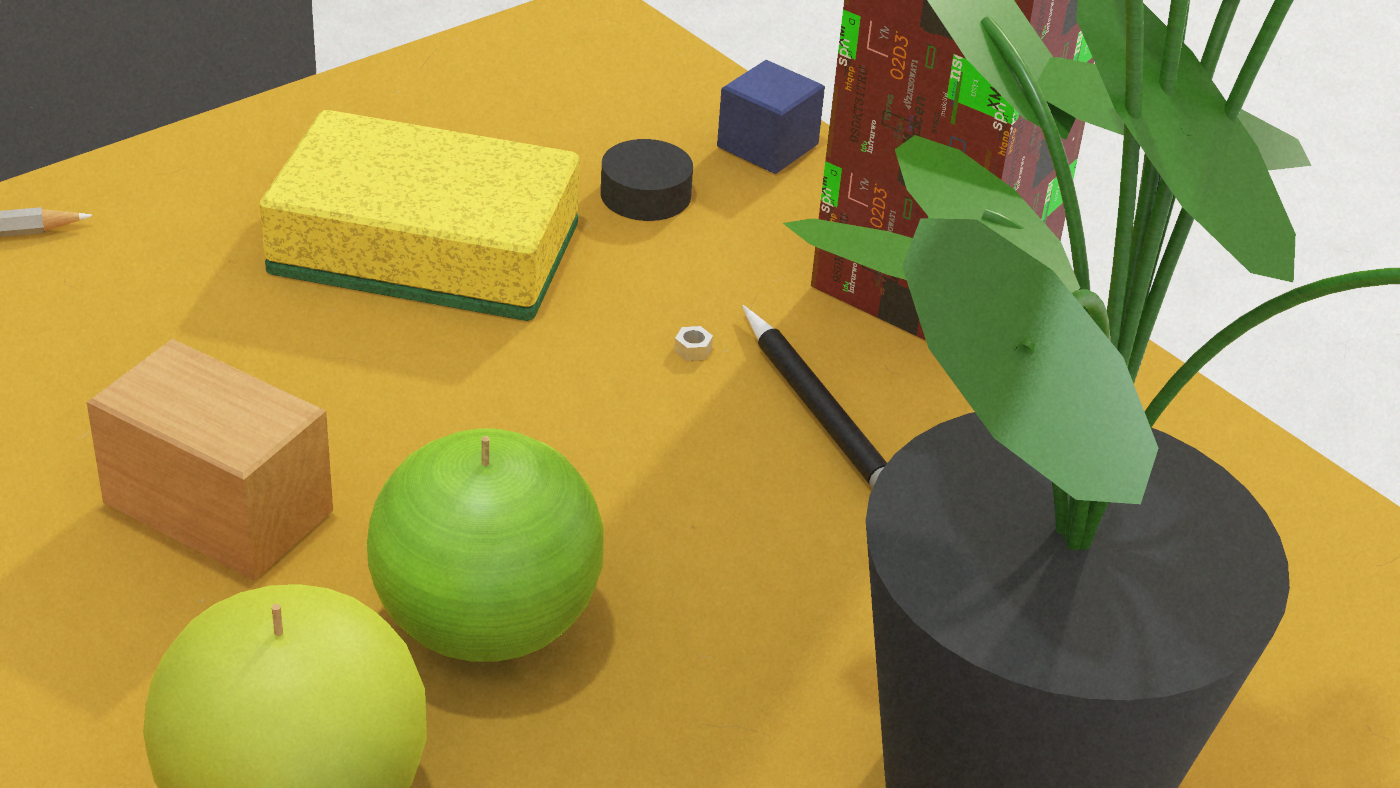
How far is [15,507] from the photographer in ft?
2.39

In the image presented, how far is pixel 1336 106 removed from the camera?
2283mm

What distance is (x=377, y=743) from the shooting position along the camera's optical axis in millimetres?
587

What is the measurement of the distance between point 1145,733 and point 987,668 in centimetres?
4.8

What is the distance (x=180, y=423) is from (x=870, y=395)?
260mm

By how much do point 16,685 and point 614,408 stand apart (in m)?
0.24

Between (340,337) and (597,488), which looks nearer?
(597,488)

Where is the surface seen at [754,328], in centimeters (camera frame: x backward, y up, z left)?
(-82.0, 2.5, -2.1)

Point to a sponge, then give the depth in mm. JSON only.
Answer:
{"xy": [422, 214], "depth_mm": 814}

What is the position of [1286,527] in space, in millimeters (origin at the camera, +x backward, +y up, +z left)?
(-759, -48, -211)

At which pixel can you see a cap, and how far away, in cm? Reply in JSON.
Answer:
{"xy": [646, 179], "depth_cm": 87.7}

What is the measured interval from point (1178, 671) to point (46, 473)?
15.92 inches

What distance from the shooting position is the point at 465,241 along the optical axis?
805 millimetres

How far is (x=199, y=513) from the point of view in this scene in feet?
2.30

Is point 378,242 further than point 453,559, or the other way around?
point 378,242

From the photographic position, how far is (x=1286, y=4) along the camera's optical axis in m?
0.49

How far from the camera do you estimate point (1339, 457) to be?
183.0 centimetres

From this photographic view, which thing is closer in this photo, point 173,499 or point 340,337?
point 173,499

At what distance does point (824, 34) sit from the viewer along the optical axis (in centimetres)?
233.5
